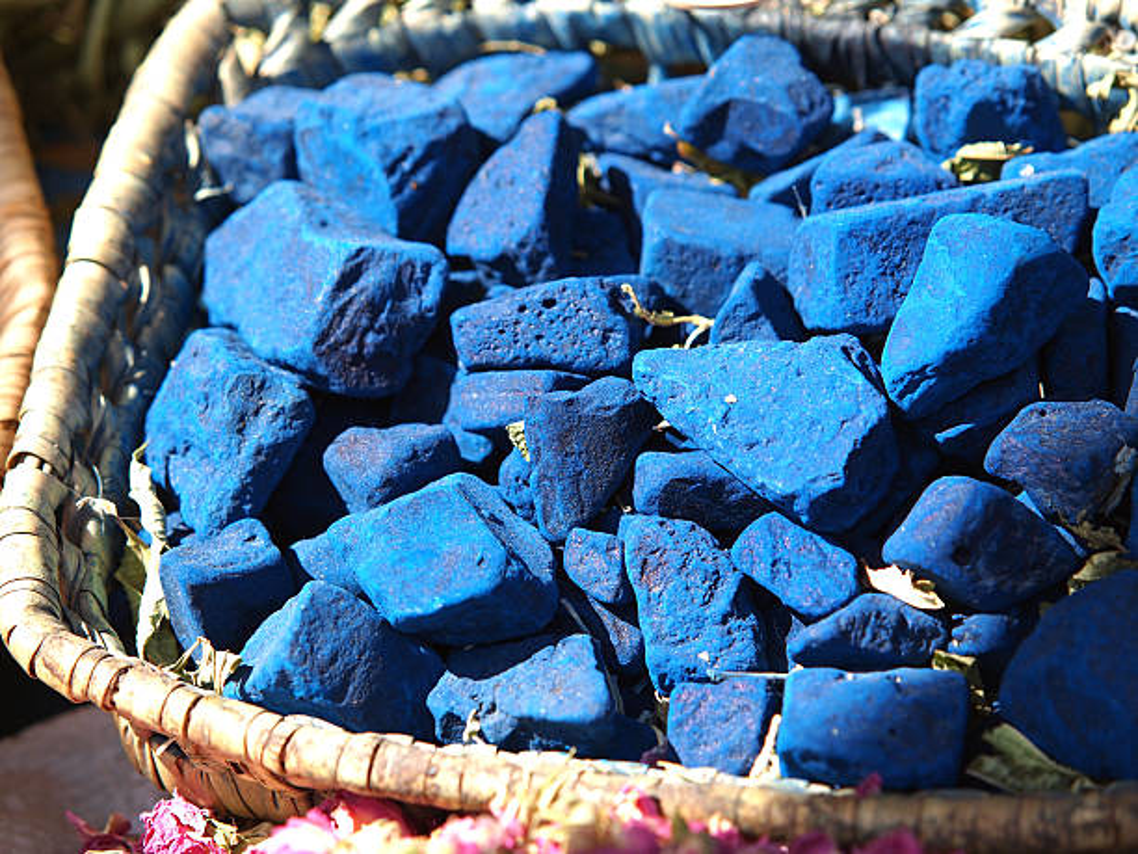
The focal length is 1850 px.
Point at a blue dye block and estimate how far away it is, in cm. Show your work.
Location: (899, 235)
Endpoints: (787, 287), (1085, 183)
Apparent size = sqrt((1085 - 787)^2 + (287 - 183)^2) = 316 px
True size ≈ 6.5 cm
Distance from the camera = focal length * true size / apparent size = 1850 * 6.5 / 316 = 38.1 cm
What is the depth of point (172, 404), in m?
0.410
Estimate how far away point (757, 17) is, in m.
0.459
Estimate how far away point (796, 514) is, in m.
0.360
